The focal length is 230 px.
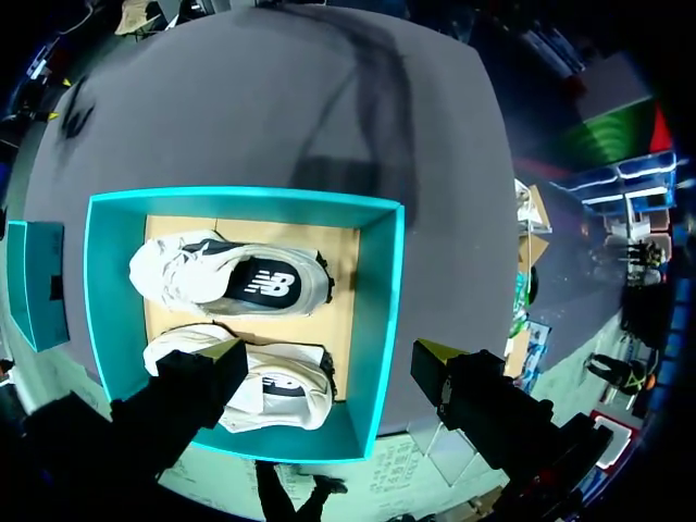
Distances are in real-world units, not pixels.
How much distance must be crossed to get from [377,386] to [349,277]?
0.164m

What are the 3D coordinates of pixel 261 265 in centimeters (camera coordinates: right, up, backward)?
(-9.5, -0.7, -26.9)

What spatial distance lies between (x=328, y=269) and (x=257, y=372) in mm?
170

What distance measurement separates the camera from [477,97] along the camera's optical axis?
0.372 m

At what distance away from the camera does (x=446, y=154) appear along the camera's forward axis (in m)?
0.357

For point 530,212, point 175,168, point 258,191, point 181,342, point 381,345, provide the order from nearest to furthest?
point 258,191 < point 381,345 < point 181,342 < point 175,168 < point 530,212

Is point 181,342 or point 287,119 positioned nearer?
point 181,342

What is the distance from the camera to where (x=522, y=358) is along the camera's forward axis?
1035 mm

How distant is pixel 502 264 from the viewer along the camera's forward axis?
38.1 centimetres

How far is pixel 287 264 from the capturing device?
272 millimetres

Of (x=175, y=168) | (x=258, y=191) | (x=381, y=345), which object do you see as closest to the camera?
(x=258, y=191)

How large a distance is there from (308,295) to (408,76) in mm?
465

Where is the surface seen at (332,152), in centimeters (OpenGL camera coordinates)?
(-1.1, 16.6, -32.8)

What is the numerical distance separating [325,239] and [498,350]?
436mm

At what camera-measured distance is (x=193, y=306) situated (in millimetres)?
203

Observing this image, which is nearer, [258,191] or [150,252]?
[258,191]

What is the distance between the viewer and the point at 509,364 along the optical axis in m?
1.032

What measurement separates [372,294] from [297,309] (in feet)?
0.302

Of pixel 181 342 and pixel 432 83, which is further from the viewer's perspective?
pixel 432 83

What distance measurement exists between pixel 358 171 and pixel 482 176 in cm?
25.7

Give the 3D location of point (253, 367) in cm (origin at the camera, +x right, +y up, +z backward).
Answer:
(-9.7, -12.1, -22.9)

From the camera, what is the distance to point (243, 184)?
0.311 meters

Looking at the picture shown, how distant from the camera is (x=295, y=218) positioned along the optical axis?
271 millimetres
